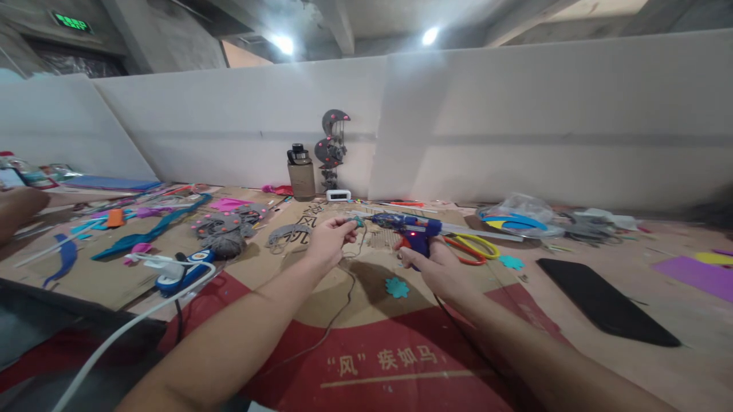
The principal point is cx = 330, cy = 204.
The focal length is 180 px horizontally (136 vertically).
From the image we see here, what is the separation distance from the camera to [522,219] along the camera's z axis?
46.1 centimetres

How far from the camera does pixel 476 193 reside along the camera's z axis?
60.3 centimetres

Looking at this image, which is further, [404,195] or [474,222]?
[404,195]

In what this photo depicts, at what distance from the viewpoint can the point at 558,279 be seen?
1.154 ft

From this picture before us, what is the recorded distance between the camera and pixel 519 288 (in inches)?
12.90

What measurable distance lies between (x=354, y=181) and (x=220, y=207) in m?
0.47

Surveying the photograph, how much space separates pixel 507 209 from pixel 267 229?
0.67 meters

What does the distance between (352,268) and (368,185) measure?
1.194 feet

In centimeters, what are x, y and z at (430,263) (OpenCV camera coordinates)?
(13.4, 10.6, 24.4)

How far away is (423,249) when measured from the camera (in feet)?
0.88

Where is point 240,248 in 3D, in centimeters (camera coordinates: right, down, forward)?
(-19.5, 12.6, 39.0)

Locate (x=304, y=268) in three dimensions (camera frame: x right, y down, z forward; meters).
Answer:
(-0.038, 0.123, 0.259)

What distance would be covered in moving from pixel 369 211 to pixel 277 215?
11.40 inches

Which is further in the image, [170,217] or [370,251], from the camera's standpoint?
[170,217]

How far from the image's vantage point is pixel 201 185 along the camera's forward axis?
789mm

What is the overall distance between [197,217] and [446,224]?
28.59 inches

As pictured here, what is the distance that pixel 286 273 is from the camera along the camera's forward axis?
0.26 m

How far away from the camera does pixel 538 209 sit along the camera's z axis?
0.47 meters

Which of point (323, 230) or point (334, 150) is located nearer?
point (323, 230)

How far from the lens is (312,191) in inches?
25.46

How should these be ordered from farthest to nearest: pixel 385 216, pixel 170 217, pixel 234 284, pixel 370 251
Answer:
1. pixel 170 217
2. pixel 370 251
3. pixel 234 284
4. pixel 385 216

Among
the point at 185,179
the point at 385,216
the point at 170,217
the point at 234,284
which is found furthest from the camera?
the point at 185,179

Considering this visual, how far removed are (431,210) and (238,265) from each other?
567 millimetres
